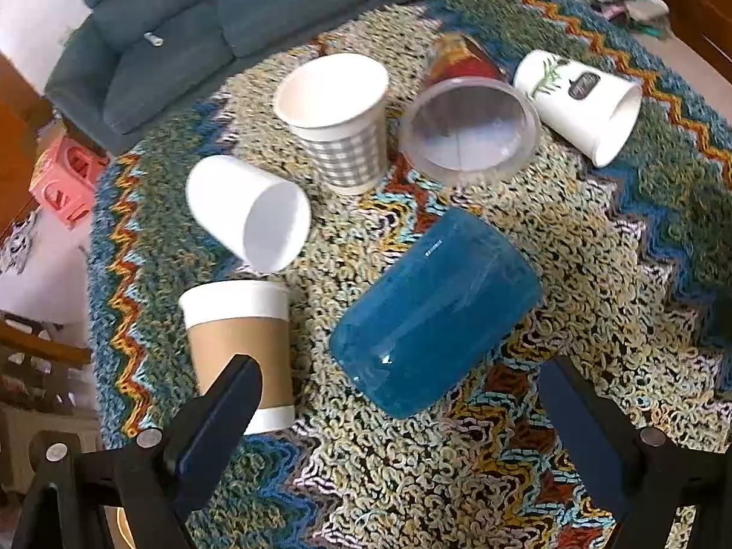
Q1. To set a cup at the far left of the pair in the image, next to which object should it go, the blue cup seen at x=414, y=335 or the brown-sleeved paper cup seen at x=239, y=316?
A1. the brown-sleeved paper cup

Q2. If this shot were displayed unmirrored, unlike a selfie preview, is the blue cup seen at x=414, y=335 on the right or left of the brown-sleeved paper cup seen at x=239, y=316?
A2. right

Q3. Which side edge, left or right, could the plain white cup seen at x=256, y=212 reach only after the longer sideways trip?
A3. right

